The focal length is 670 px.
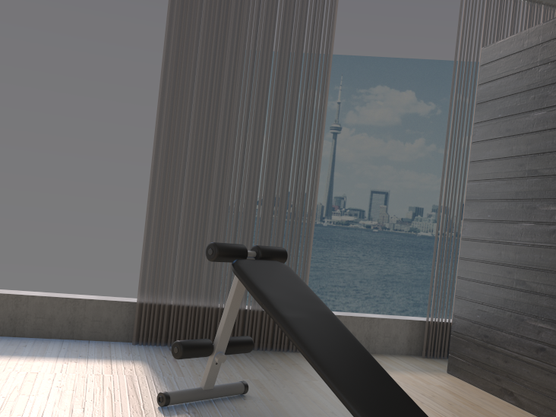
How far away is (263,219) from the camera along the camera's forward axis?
14.9ft

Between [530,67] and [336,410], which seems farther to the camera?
[530,67]

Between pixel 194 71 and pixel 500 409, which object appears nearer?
pixel 500 409

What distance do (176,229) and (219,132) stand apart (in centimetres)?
68

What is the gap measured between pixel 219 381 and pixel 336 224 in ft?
101

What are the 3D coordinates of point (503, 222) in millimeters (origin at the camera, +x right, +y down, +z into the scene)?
(1327, 84, 3896)

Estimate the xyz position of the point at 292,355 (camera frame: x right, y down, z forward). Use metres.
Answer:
(0.10, 0.97, 4.42)

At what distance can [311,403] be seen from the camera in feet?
10.7

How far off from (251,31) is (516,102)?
1758 mm

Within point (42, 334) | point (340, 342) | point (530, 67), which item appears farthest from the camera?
point (42, 334)

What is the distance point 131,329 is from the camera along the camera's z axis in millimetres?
4353

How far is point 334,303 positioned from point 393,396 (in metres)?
31.9

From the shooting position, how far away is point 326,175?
34433mm

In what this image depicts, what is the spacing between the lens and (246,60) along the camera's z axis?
4451 mm

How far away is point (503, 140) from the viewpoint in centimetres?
399

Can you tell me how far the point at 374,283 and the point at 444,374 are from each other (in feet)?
97.1

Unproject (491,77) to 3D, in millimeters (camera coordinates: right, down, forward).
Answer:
(1349, -830, 4208)

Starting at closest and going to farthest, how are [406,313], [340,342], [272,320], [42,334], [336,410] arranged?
[340,342] → [336,410] → [42,334] → [272,320] → [406,313]

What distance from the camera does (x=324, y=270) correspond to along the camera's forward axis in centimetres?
3421

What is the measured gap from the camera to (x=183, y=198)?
4.35m

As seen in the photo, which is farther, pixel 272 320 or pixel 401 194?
pixel 401 194

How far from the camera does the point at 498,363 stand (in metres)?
3.77

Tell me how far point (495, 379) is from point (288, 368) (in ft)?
3.99
